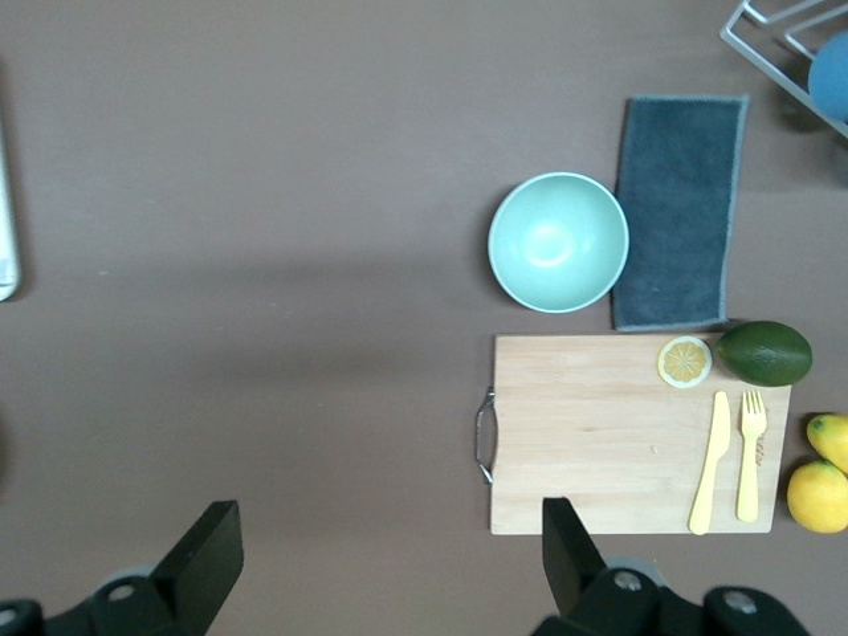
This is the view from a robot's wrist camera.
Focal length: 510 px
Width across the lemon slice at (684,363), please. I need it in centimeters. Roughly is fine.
6 cm.
